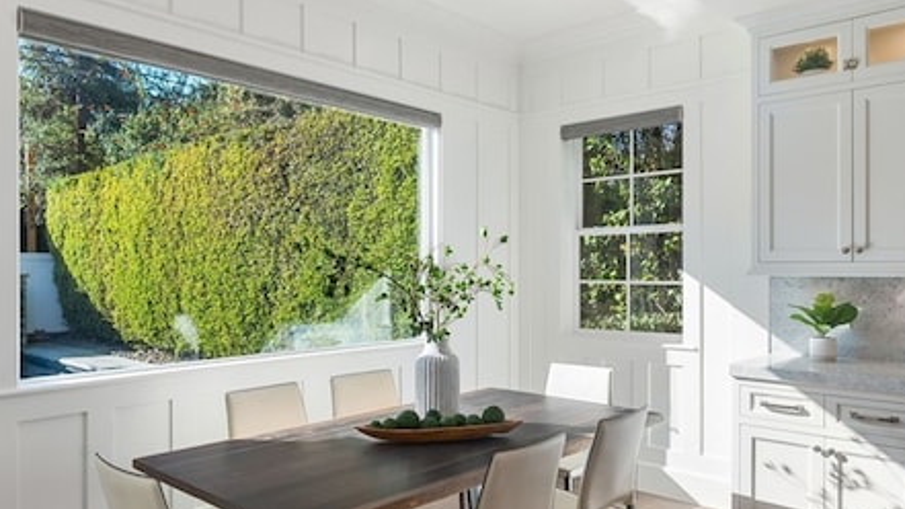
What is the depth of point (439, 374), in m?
2.84
